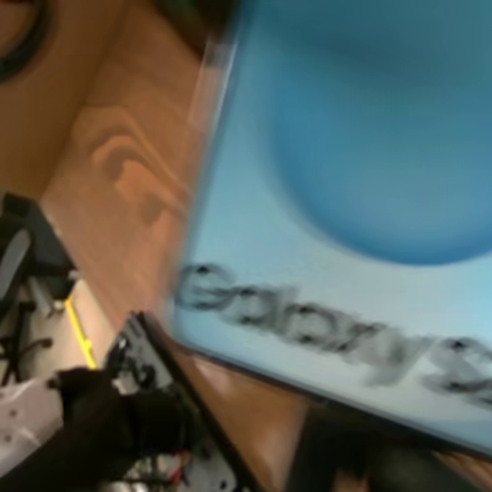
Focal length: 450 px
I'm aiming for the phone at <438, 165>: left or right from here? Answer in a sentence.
With respect to the fingers, the phone at <438, 165> is located on the right.
